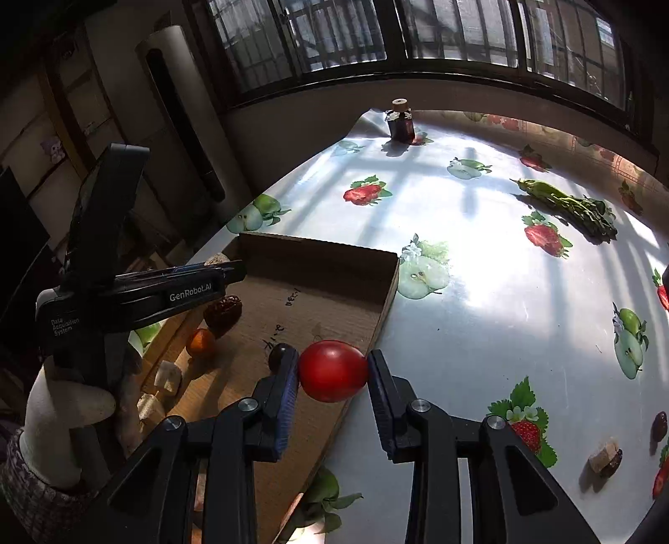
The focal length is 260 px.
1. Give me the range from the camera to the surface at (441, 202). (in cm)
30.7
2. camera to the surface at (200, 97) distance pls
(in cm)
120.2
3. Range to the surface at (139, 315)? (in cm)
10.3
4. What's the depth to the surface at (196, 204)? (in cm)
177.9
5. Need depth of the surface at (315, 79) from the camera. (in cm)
111.5
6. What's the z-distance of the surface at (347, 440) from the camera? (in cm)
16.1
